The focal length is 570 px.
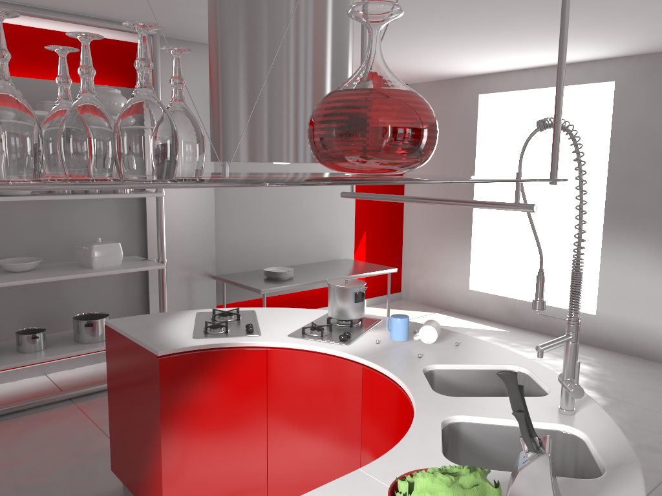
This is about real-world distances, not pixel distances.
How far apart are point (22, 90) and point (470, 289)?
464cm

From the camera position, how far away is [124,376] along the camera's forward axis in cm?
265

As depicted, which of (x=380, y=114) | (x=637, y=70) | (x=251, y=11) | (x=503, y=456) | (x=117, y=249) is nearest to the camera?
(x=380, y=114)

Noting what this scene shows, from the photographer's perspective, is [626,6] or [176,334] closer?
[176,334]

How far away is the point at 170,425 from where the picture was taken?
241cm

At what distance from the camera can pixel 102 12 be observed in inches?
146

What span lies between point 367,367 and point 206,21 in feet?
9.13

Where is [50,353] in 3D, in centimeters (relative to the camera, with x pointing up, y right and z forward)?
(-68, -181, 370)

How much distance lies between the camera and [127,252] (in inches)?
176

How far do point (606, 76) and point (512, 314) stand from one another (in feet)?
8.02

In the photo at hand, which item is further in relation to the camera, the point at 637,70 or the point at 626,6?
the point at 637,70

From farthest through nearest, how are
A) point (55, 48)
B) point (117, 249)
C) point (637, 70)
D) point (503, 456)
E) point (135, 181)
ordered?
point (637, 70) → point (117, 249) → point (503, 456) → point (55, 48) → point (135, 181)

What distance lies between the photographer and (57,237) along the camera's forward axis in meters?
4.13

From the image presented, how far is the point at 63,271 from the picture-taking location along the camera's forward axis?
3.78 meters

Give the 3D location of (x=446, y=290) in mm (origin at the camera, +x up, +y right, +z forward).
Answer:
(-494, 1326, 6588)

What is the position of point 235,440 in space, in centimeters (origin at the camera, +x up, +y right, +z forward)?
(-85, -42, 254)

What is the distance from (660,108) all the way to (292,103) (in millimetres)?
3816

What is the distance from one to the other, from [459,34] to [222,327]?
2.87m

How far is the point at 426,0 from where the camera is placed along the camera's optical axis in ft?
11.0

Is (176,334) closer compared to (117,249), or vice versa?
(176,334)

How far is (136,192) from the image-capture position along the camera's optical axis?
13.4 ft

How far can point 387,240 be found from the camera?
685 cm

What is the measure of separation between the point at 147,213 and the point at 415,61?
2779mm
